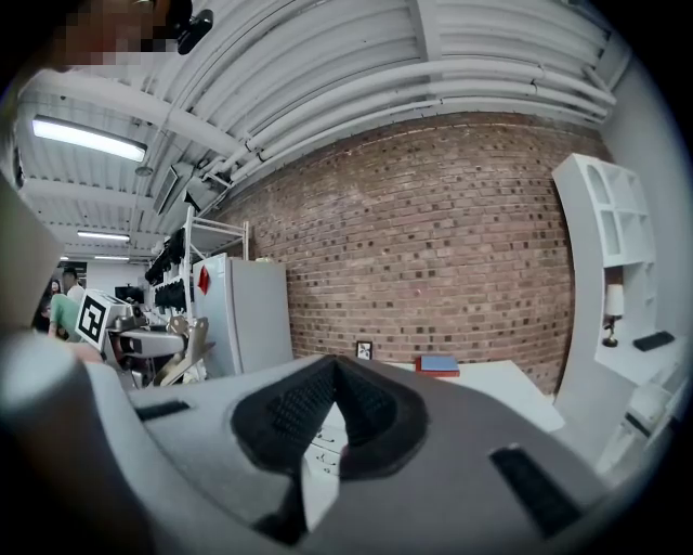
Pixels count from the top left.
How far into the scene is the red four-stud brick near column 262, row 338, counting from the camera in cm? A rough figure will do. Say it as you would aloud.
not in frame
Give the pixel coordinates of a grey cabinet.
column 255, row 315
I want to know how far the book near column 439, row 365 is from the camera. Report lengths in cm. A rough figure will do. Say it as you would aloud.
seventy-nine centimetres
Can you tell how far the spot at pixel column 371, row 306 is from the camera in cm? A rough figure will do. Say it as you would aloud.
one hundred seven centimetres
